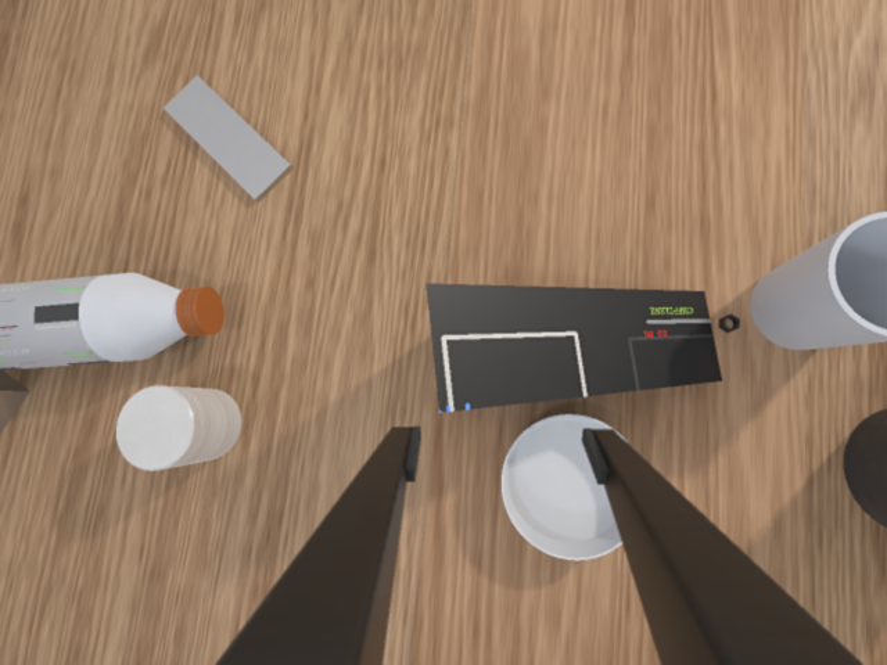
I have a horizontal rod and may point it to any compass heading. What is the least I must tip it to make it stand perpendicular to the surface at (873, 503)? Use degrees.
0 degrees
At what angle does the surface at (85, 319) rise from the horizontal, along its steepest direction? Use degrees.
12 degrees
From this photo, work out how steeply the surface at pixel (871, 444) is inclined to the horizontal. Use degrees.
90 degrees
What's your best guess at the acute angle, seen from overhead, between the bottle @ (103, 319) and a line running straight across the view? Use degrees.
3 degrees
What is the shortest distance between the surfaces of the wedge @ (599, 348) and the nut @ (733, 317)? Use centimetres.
0.4 centimeters
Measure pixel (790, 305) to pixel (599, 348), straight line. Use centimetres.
10.1 centimeters
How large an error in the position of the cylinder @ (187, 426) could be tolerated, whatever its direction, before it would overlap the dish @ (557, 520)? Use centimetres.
16.8 centimeters
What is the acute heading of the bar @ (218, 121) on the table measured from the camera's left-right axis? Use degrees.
45 degrees
